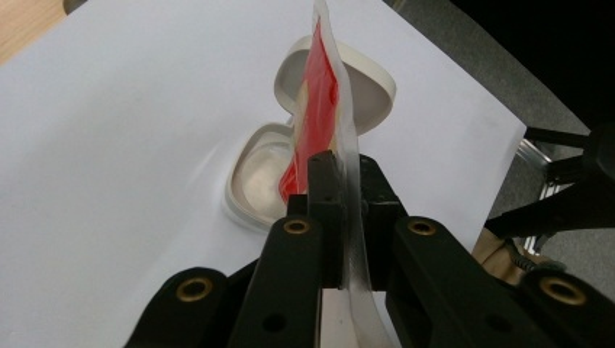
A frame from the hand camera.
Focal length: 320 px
The spot at <564, 248> is farther from the camera than the spot at <3, 237> by 40.0 inches.
The distance from the camera to the spot at <264, 142> is 9.8 inches.
The camera is separated from the spot at <228, 18> by 13.8 inches.
Comparing the spot at <248, 160> with the spot at <460, 118>, the object at greater depth is the spot at <460, 118>.
The depth of the spot at <100, 279> is 10.6 inches.
